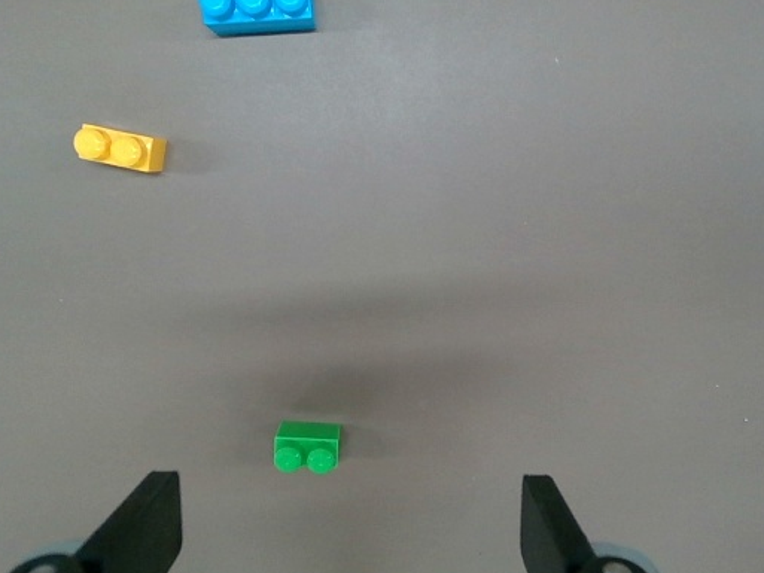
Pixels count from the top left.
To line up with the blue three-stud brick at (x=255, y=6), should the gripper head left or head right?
left
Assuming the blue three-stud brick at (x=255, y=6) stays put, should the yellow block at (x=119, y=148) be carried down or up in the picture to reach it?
up
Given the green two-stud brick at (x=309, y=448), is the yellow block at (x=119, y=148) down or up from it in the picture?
up
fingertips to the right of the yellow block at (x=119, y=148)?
yes
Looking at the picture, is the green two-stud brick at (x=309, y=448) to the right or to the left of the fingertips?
left
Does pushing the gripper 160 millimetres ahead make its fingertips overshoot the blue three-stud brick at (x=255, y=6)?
no
